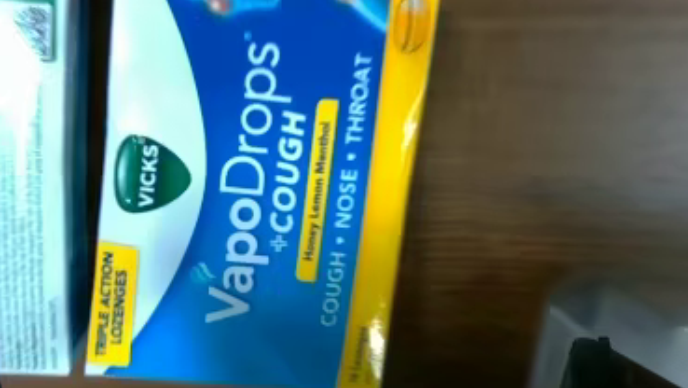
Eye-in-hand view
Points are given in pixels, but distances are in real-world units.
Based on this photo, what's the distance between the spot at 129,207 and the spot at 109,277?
1.9 cm
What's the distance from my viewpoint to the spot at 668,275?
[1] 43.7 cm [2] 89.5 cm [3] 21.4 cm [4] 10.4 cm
3
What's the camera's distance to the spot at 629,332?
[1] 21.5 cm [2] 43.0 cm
1
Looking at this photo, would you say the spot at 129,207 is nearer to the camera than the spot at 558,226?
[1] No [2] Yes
2
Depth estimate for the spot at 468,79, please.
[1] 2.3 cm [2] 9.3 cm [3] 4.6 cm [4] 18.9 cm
4
